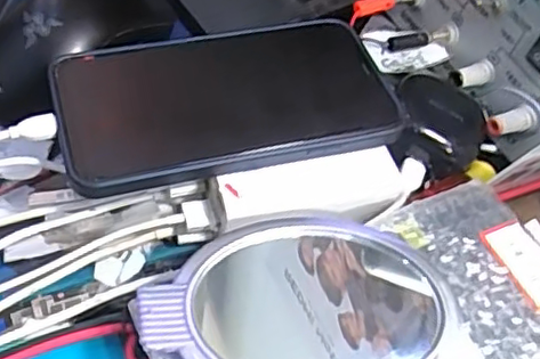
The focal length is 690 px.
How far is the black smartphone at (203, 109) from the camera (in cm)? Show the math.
Edges: (58, 138), (387, 82)
Physical span across the view ≈ 15.9 cm
Apparent span = √((387 − 58)² + (138 − 82)²) = 334 px
Distance from the camera = focal length × physical span / apparent span = 690 × 15.9 / 334 = 32.8 cm
